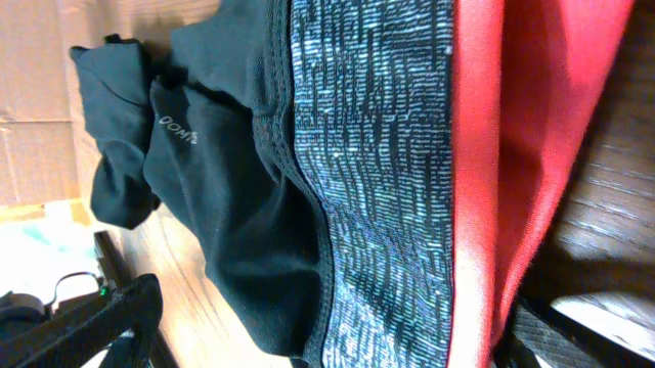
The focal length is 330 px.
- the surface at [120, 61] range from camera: 23 centimetres.
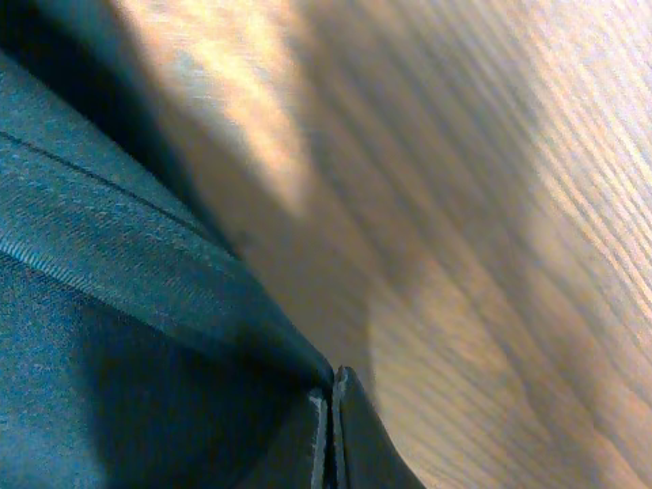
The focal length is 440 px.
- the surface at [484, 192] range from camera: 17 centimetres.
